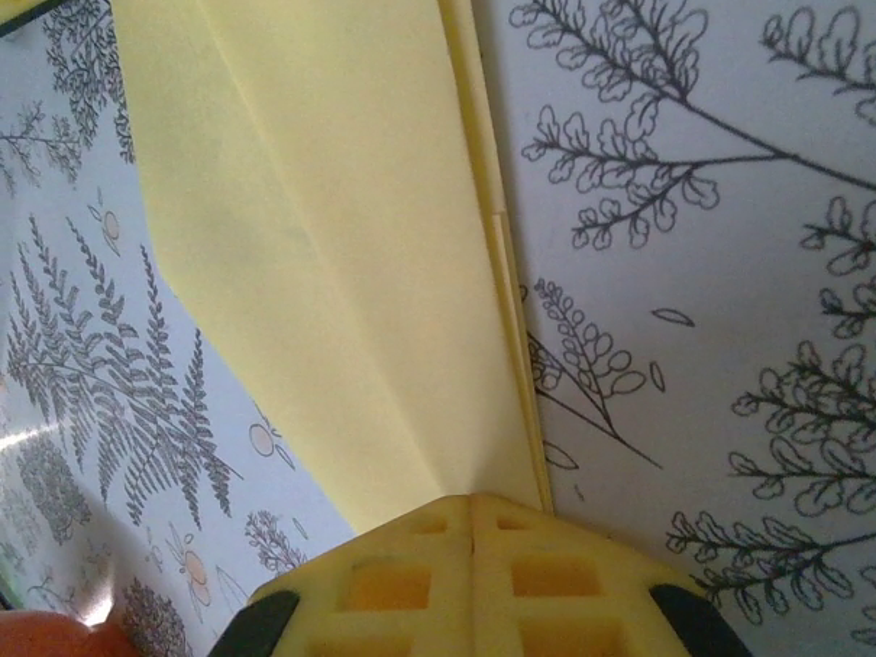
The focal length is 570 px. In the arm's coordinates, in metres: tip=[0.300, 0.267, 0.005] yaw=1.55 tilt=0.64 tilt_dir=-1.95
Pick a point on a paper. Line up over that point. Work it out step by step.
Paper: pixel (307, 171)
Spot straight below the gripper: (478, 521)
Offset right in the image ~ -0.030 m
Offset up in the image ~ 0.057 m
Image right, in the arm's axes = (cos(yaw), sin(yaw)) = (cos(1.55), sin(1.55)) = (0.021, 1.000)
Image up, in the arm's axes = (-sin(yaw), cos(yaw)) = (-1.000, 0.021)
Move = offset right * image right + offset up * image up = -0.030 * (0.021, 1.000) + 0.057 * (-1.000, 0.021) = (-0.058, -0.029) m
Goal = tip + move = (0.300, 0.267) + (-0.058, -0.029) = (0.242, 0.238) m
Distance to move = sqrt((-0.058)**2 + (-0.029)**2) = 0.065 m
Lined up already (within 0.02 m)? 0.065 >= 0.02, so no
